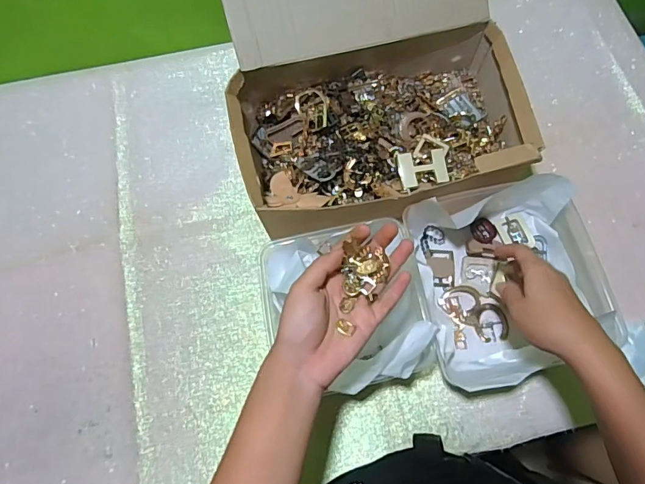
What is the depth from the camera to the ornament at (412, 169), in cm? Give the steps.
Edge pixels: (398, 173), (446, 165)
Physical size across the view: about 5.7 cm
Apparent size = sqrt((446 - 398)^2 + (173 - 165)^2) = 49 px
Focal length: about 460 px
Depth = focal length * physical size / apparent size = 460 * 5.7 / 49 = 53.5 cm
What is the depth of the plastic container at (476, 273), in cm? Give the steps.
Edge pixels: (492, 194), (538, 372)
Physical size across the view: about 20.5 cm
Apparent size = sqrt((538 - 492)^2 + (372 - 194)^2) = 184 px
Depth = focal length * physical size / apparent size = 460 * 20.5 / 184 = 51.2 cm
